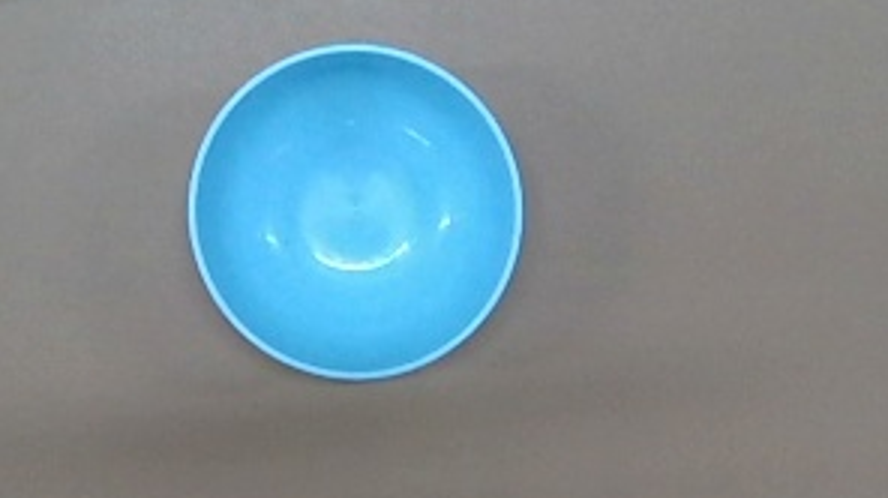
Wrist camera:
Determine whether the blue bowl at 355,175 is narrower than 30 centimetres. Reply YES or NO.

YES.

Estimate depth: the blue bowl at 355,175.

About 50.0 centimetres.

